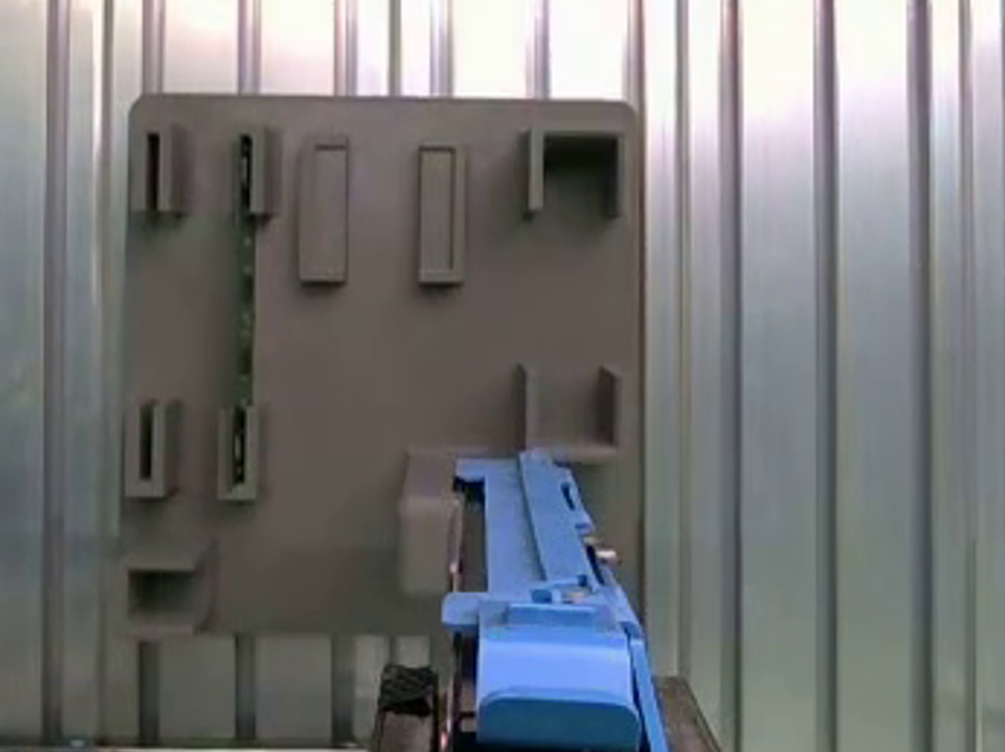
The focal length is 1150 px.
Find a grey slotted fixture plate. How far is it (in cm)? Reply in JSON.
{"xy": [437, 300], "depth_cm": 46.1}
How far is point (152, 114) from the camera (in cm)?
46.2
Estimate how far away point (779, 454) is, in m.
0.474
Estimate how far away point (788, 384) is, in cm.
47.5
